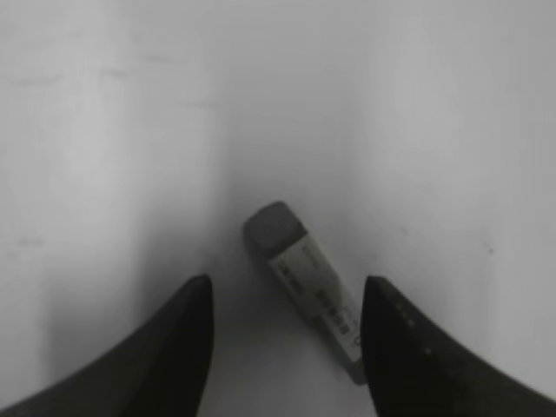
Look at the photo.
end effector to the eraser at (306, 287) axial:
1.3 cm
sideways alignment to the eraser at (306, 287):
0.6 cm right
